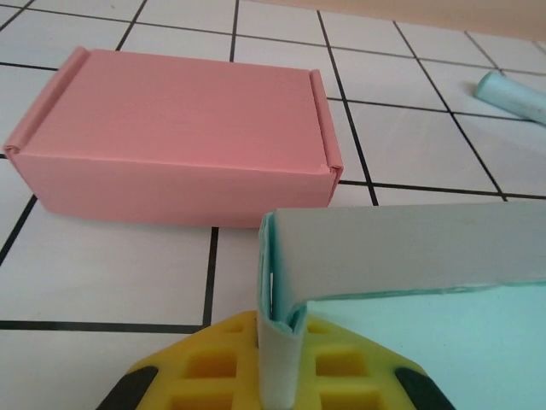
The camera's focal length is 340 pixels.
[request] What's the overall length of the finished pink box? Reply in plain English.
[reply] Around 0.155 m long.
